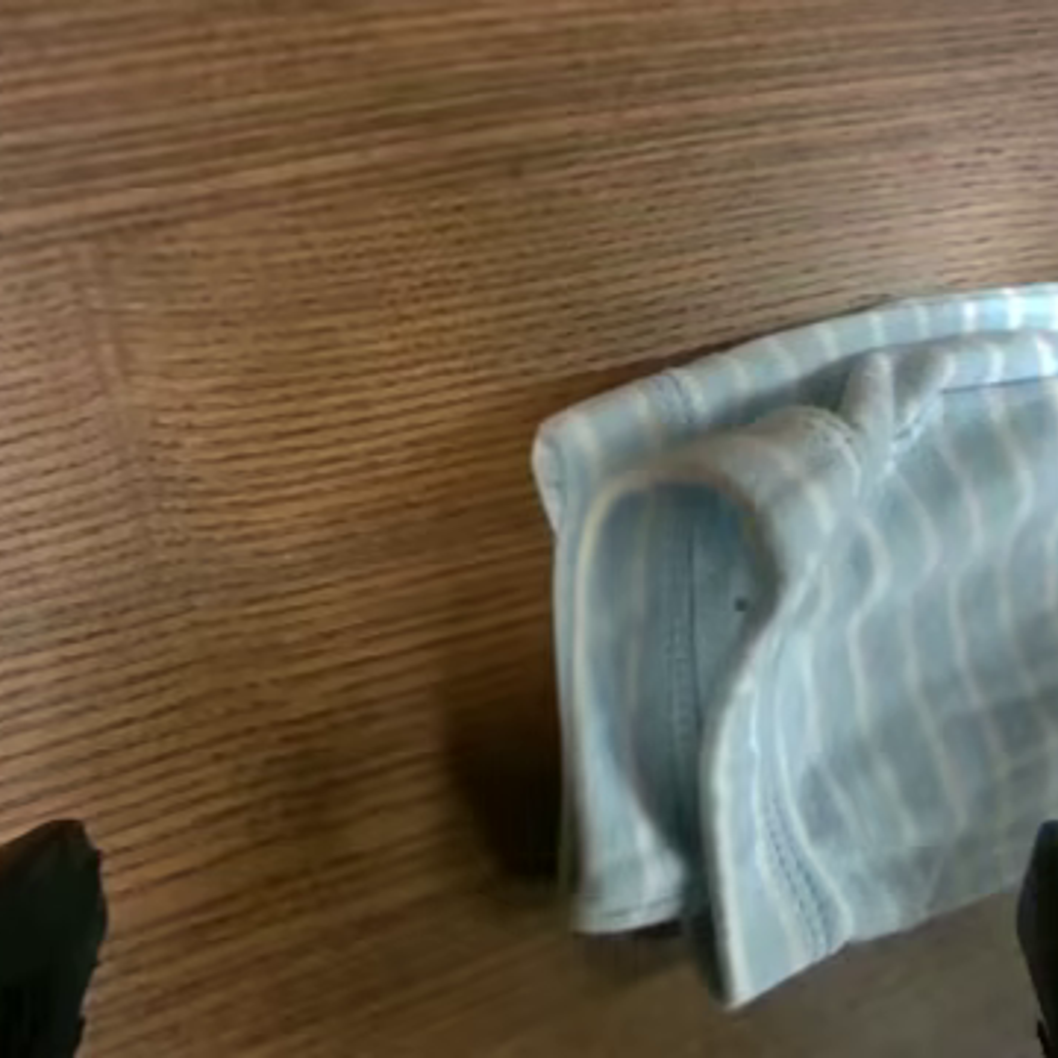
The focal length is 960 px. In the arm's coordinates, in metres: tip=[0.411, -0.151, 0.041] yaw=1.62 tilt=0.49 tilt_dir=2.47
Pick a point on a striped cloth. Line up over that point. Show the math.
Striped cloth: pixel (1000, 542)
Spot straight below the gripper: (447, 717)
Offset right in the image ≈ 0.100 m
Offset up in the image ≈ 0.025 m
Image right, in the arm's axes = (cos(yaw), sin(yaw)) = (cos(1.62), sin(1.62)) = (-0.049, 0.999)
Image up, in the arm's axes = (-sin(yaw), cos(yaw)) = (-0.999, -0.049)
Move = offset right × image right + offset up × image up = 0.100 × (-0.049, 0.999) + 0.025 × (-0.999, -0.049) = (-0.030, 0.099) m
Goal = tip + move = (0.411, -0.151) + (-0.030, 0.099) = (0.381, -0.052) m
Distance to move = √((-0.030)² + 0.099²) = 0.103 m
Lined up before moving (within 0.02 m)? 0.103 ≥ 0.02, so no
